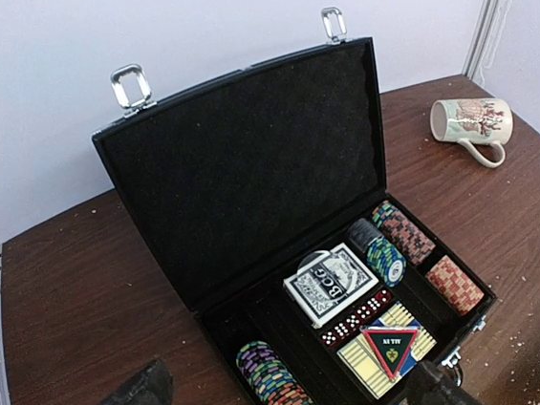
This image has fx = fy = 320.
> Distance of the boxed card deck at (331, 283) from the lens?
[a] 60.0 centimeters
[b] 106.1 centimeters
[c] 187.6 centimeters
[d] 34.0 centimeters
[d] 34.0 centimeters
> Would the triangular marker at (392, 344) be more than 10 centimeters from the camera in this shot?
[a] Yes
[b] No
[a] Yes
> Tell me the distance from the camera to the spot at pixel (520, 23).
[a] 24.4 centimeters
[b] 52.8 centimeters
[b] 52.8 centimeters
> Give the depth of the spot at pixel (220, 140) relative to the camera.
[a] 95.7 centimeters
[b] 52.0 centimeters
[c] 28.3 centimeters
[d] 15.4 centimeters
[c] 28.3 centimeters
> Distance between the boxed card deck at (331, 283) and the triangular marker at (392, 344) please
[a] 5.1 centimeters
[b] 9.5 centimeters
[b] 9.5 centimeters
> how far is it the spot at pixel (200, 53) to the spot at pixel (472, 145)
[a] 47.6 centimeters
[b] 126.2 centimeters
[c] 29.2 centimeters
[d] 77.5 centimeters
[a] 47.6 centimeters
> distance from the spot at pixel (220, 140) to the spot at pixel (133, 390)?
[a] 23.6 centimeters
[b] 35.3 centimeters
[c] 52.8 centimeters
[a] 23.6 centimeters
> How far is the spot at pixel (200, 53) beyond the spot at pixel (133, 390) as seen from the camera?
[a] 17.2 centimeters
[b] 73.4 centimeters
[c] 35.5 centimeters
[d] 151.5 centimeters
[c] 35.5 centimeters
